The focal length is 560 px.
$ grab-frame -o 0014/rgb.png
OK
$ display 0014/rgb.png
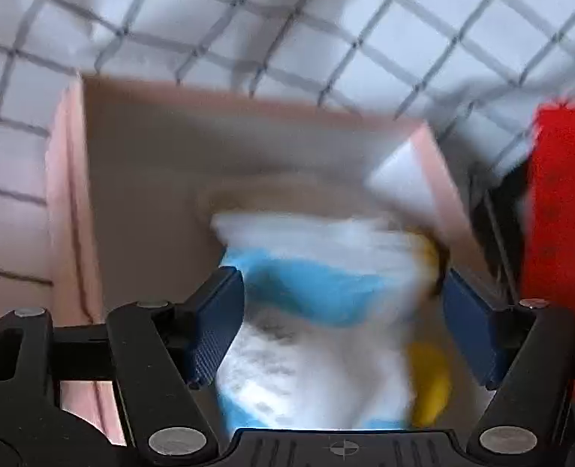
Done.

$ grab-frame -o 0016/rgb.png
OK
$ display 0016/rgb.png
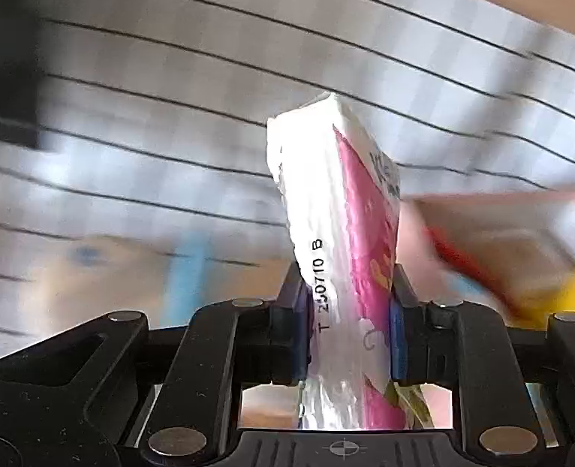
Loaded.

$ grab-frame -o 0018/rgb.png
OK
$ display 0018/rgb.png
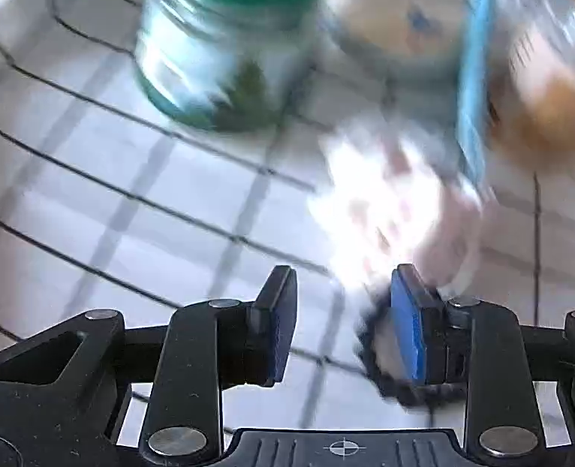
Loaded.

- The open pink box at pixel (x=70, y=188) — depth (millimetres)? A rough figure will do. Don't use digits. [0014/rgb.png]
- Two hundred fifteen millimetres.
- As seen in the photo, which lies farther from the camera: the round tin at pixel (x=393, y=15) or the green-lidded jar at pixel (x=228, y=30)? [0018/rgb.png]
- The round tin.
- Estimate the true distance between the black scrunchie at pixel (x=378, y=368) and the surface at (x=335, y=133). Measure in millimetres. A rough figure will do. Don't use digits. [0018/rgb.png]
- One hundred twenty-seven millimetres.
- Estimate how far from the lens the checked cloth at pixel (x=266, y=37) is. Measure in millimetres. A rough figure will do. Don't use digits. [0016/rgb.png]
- Four hundred three millimetres.
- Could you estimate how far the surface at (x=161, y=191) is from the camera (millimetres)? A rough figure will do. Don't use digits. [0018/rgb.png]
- Two hundred forty-six millimetres.
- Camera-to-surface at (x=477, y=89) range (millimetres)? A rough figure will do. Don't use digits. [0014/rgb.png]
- Three hundred fifty-two millimetres.
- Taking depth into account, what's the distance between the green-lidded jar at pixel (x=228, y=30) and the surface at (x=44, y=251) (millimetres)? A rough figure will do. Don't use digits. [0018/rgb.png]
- One hundred sixteen millimetres.
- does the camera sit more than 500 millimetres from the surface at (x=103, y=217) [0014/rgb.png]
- No.
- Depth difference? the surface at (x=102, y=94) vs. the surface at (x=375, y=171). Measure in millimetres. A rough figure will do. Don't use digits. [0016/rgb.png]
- Two hundred forty-nine millimetres.
